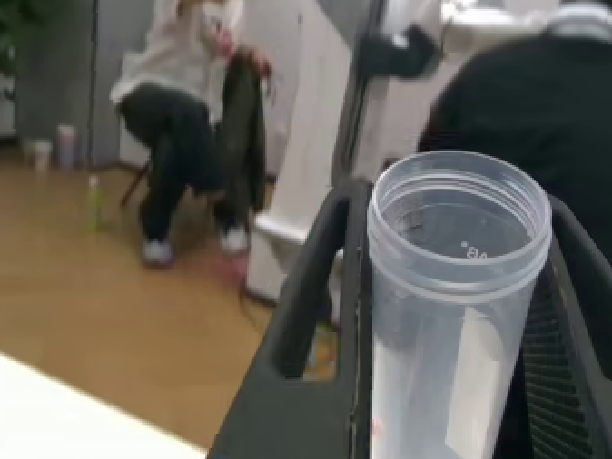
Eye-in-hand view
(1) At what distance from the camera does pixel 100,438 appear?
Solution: 0.439 meters
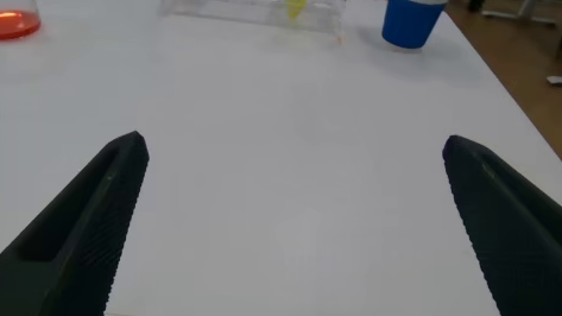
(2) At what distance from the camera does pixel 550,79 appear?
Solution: 2.102 meters
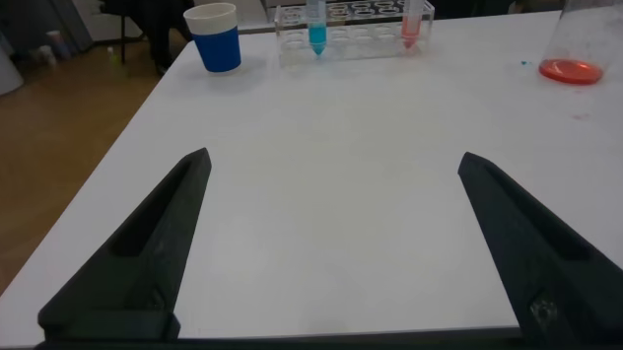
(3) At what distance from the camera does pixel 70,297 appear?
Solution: 0.069 meters
